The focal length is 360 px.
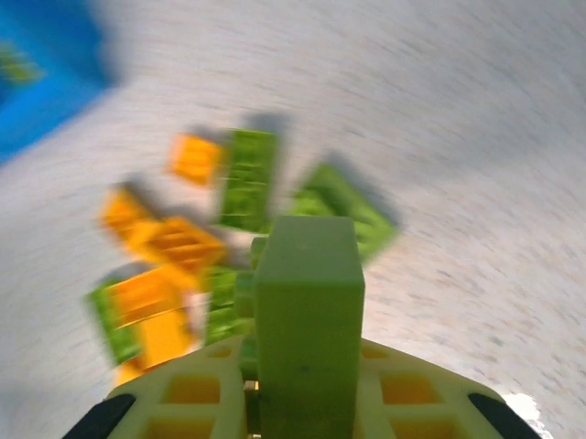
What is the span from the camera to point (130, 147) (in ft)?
0.956

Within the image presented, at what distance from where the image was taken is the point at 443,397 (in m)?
0.061

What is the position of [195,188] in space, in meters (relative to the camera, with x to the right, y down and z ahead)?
(-0.074, -0.026, 0.267)

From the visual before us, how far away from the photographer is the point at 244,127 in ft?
0.827

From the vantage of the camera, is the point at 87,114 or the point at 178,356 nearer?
the point at 178,356

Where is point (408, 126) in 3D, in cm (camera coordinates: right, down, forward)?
(6.8, -5.7, 21.1)

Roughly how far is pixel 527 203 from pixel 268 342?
0.595 feet

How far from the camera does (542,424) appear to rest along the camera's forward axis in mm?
185

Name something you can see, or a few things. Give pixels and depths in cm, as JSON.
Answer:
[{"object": "light green brick", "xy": [307, 302], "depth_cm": 6.1}]

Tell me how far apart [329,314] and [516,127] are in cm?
18.5

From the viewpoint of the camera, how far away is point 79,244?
1.022 feet

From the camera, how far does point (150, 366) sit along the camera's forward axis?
0.247 metres

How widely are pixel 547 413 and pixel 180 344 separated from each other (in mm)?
220

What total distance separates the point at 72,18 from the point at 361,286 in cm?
32.3

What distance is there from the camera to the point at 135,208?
0.856ft

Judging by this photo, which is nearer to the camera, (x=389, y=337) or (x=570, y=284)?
(x=570, y=284)

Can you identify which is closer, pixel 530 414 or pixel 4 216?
pixel 530 414

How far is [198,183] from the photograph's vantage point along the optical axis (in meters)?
0.257
